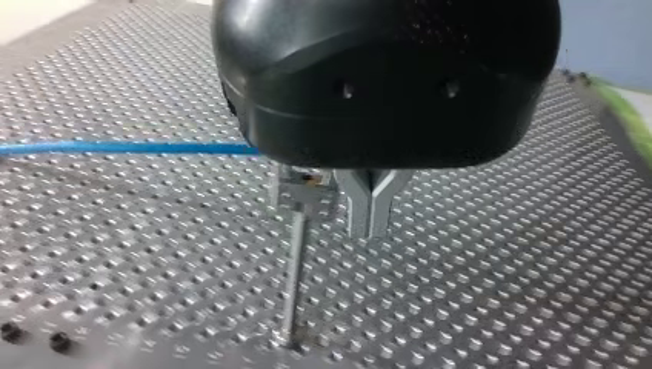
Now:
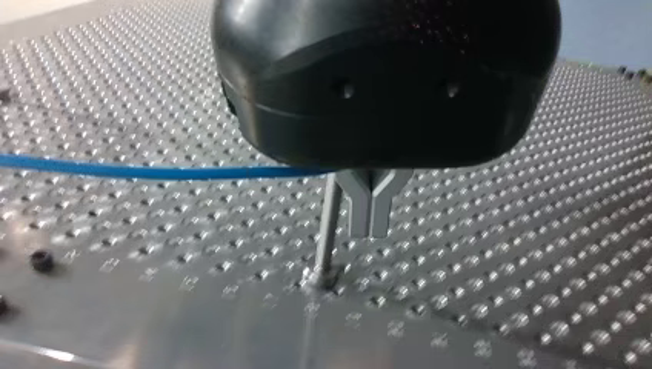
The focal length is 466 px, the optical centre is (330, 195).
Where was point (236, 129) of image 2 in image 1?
[212, 180]
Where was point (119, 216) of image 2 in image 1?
[116, 287]
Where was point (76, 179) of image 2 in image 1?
[74, 248]
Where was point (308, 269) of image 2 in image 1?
[278, 329]
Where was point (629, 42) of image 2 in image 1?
[580, 47]
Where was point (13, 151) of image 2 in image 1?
[15, 222]
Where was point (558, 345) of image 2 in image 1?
out of view
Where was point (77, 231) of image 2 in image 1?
[85, 306]
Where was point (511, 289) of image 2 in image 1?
[443, 335]
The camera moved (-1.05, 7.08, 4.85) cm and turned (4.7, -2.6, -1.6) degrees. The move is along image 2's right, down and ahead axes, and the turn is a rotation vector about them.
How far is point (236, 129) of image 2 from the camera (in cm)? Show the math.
Match in image 1: (212, 180)
Lens distortion: small
With the camera's turn undone = (212, 180) rotated by (-4.7, 2.6, 1.6) degrees = (234, 215)
Parallax in y = 215 - 129 = 86 px
Pixels from centre = 215 - 195 = 20 px
Depth = (focal length * move down - pixels from centre * move ahead) / parallax = (466 * 7.08 - 20 * 4.85) / 86 = (3299.28 - 97) / 86 = 3202.28 / 86 = 37.2 cm
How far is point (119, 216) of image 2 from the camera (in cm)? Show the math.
Match in image 1: (116, 287)
Lens distortion: small
With the camera's turn undone = (116, 287) rotated by (-4.7, 2.6, 1.6) degrees = (134, 319)
Parallax in y = 319 - 216 = 103 px
Pixels from centre = 319 - 195 = 124 px
Depth = (focal length * move down - pixels from centre * move ahead) / parallax = (466 * 7.08 - 124 * 4.85) / 103 = (3299.28 - 601.4) / 103 = 2697.88 / 103 = 26.2 cm
